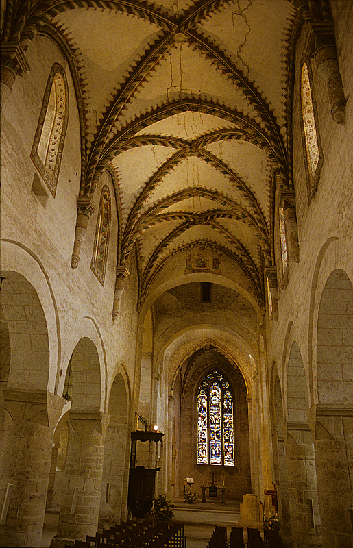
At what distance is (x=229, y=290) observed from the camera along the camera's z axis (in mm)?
20703

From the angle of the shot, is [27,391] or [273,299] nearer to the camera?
[27,391]

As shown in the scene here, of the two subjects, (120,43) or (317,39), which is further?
(120,43)

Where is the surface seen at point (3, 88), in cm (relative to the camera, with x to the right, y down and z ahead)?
(-238, -256, 620)

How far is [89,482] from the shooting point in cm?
1101

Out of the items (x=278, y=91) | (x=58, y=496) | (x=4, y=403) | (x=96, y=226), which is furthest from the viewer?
(x=58, y=496)

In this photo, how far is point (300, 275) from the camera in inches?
343

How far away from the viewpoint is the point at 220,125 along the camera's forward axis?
37.3ft

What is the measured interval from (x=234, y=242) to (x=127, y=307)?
453 cm

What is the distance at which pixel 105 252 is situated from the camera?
40.4ft

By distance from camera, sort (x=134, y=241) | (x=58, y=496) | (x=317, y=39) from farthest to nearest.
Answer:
(x=58, y=496) > (x=134, y=241) > (x=317, y=39)

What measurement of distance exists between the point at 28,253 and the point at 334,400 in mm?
5544

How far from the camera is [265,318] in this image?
15.9 metres

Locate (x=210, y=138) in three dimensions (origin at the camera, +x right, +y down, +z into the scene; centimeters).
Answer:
(87, -353, 1168)

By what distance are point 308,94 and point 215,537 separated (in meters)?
8.91

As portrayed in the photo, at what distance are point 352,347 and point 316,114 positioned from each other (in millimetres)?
3825

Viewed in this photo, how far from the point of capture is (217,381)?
3347cm

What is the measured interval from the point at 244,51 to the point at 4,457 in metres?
8.95

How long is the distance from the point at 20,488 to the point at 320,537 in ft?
21.5

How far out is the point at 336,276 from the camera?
258 inches

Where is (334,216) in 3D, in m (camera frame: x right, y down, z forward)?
(2.15, -0.79, 6.11)

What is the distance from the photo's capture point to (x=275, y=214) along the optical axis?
41.4ft

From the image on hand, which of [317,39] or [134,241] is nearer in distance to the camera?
[317,39]
